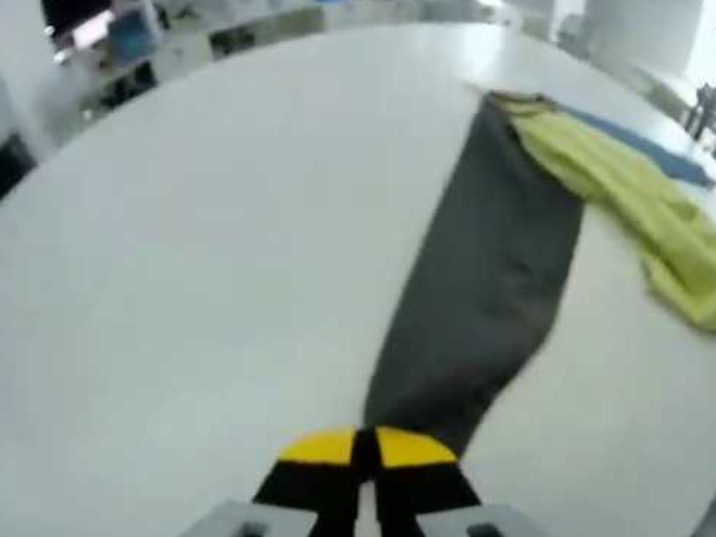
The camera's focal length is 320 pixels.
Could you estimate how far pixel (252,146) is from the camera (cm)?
About 34.5 centimeters
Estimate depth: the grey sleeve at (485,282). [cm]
About 21.3 centimeters
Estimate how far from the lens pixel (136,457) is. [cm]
About 14.9 centimeters
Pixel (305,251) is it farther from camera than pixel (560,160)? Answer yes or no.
No
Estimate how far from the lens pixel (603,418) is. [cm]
About 14.8 centimeters
